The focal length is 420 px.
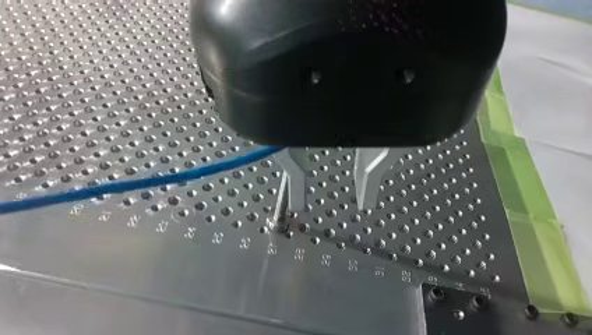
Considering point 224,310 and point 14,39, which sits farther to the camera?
point 14,39

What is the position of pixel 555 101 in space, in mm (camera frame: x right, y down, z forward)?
(327, -102, 547)

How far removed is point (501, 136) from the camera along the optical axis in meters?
0.457

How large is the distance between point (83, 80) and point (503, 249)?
39.9 cm

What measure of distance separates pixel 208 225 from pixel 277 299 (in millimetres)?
75

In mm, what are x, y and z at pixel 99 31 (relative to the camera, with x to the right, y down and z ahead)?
(-216, -161, 458)

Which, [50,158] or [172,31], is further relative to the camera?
[172,31]

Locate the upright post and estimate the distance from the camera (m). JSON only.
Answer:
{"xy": [279, 204], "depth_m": 0.304}

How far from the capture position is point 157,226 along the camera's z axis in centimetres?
30.0

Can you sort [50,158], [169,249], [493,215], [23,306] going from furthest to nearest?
[493,215], [50,158], [169,249], [23,306]

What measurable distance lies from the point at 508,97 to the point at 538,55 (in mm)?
175

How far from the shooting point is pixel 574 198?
40.6cm

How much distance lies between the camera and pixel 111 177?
0.325 meters

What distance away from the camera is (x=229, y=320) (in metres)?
0.263

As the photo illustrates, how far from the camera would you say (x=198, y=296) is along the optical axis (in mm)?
270

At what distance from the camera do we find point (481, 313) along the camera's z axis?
0.295m

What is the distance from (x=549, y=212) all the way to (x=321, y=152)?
21.3 centimetres

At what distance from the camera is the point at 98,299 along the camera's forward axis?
10.12 inches
